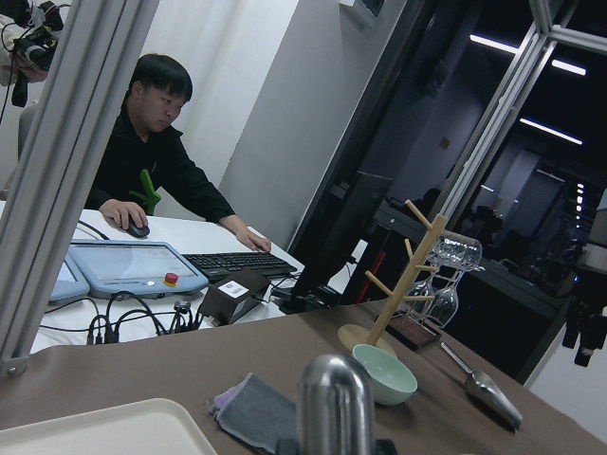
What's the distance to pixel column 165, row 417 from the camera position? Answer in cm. 53.6
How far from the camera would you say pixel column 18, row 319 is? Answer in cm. 46.4
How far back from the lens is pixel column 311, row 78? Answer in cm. 259.2
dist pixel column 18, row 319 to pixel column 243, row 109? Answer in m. 2.057
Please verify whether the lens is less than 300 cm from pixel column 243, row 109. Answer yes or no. Yes
